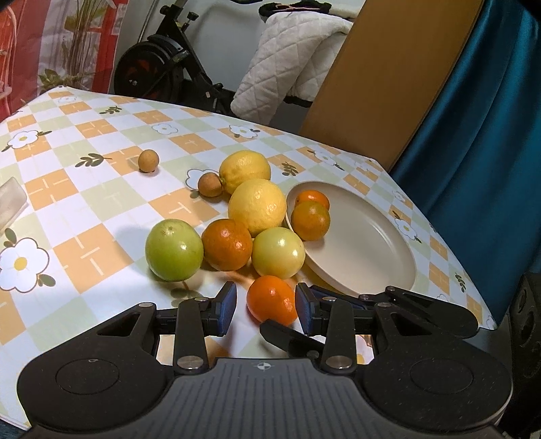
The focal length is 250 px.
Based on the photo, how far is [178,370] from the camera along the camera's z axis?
0.057 metres

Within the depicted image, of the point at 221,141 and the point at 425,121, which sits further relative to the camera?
the point at 425,121

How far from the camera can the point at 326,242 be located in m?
0.295

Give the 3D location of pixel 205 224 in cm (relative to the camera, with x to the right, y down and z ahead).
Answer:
(-6.0, -0.5, 25.0)

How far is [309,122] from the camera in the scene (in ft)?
2.321

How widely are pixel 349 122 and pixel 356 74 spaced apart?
150 mm

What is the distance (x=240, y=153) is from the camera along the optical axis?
276 mm

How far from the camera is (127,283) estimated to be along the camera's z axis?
0.563 ft

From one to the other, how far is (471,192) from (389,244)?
0.391 meters

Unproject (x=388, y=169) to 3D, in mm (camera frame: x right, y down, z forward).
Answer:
(393, -190, 721)

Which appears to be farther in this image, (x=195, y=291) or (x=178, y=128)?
(x=178, y=128)

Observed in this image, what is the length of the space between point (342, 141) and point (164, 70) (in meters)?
0.887

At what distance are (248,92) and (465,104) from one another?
709mm

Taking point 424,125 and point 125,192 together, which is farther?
point 424,125

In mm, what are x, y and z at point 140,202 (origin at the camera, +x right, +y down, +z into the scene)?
(-127, -27, 235)

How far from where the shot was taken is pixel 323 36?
2.119ft

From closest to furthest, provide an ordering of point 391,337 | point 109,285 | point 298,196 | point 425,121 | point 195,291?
point 391,337 → point 109,285 → point 195,291 → point 298,196 → point 425,121

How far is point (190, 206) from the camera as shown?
25.9 centimetres

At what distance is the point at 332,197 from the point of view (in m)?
0.360

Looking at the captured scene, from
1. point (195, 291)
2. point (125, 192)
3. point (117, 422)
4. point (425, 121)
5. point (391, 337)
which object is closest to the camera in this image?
point (117, 422)

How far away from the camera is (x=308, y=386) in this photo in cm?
5.2

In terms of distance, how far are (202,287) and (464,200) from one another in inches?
25.69

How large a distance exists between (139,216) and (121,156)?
112 mm
